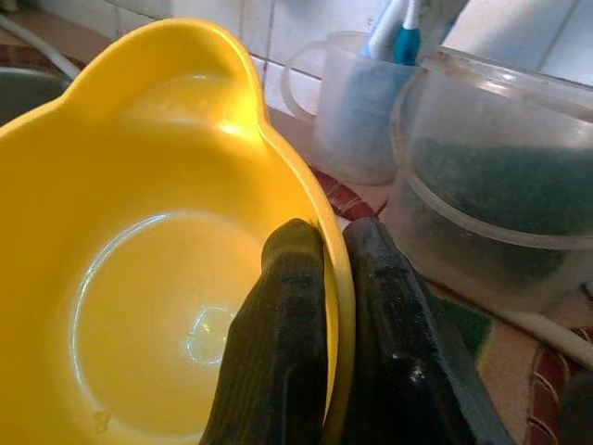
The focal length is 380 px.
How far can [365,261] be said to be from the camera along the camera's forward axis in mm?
72

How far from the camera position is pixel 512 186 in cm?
15.0

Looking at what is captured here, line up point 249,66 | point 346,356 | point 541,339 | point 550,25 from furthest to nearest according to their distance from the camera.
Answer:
point 550,25, point 541,339, point 249,66, point 346,356

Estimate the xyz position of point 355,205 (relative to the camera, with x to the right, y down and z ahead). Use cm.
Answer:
(3.6, -0.7, 22.3)

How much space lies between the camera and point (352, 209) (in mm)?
220

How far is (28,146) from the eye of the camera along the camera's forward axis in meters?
0.110

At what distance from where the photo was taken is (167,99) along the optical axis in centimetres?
12.5

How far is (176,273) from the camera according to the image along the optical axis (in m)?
0.134

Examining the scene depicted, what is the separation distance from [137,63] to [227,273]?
0.073 metres

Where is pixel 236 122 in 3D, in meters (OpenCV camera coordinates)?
(-0.019, -0.031, 0.123)

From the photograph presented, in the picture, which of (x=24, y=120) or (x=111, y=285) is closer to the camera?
(x=24, y=120)

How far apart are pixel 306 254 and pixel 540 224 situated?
0.125 metres

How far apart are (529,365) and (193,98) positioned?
175mm

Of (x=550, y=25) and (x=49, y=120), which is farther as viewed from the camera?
(x=550, y=25)

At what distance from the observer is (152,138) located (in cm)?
12.8

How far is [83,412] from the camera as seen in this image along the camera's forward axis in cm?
12.1

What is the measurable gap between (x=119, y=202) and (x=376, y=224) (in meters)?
0.095

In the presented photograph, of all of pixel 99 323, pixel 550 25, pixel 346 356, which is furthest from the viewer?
pixel 550 25

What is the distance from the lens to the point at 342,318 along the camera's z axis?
0.222ft

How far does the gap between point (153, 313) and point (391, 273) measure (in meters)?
0.097

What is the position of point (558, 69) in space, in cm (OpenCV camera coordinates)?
(15.2, -8.6, 21.4)

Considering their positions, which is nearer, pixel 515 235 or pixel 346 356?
pixel 346 356
